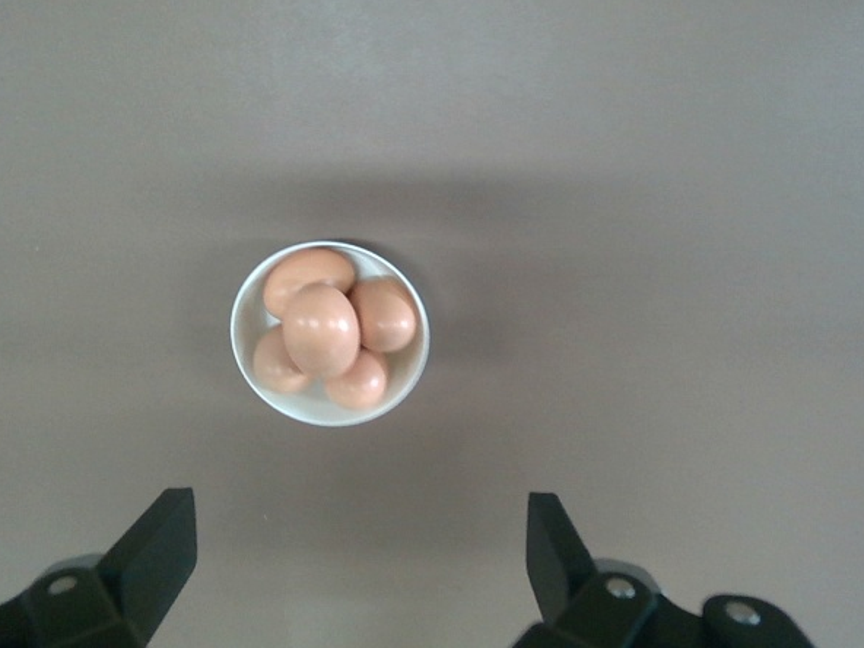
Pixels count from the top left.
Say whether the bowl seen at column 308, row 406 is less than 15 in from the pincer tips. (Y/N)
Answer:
Y.
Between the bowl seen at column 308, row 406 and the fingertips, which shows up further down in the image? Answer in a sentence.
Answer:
The fingertips are further down in the image.
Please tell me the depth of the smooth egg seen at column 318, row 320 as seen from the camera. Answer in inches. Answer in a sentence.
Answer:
From the viewpoint of this photo, the smooth egg seen at column 318, row 320 is 12.5 in away.
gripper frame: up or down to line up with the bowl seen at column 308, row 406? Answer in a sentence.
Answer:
To aim directly at the bowl seen at column 308, row 406, the end effector must shift, in its own frame, down.
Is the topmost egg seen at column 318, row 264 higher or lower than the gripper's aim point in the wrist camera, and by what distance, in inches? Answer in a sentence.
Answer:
For the arm to point straight at the topmost egg seen at column 318, row 264, its up/down shift in the gripper's own frame is 2.4 in up.
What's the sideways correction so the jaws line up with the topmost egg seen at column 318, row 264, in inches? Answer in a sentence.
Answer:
Measured left/right from the fingertips, the topmost egg seen at column 318, row 264 sits 1.5 in to the left.
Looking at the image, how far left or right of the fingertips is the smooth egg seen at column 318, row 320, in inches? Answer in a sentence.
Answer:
The left-right offset of the smooth egg seen at column 318, row 320 with respect to the end effector is 1.4 in to the left.
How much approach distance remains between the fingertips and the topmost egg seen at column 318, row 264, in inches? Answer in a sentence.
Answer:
In the gripper's forward direction, the gap from the tips to the topmost egg seen at column 318, row 264 measures 7.2 in.
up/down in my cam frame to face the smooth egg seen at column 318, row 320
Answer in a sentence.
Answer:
To line up on the smooth egg seen at column 318, row 320, the camera view shows the gripper should go up.
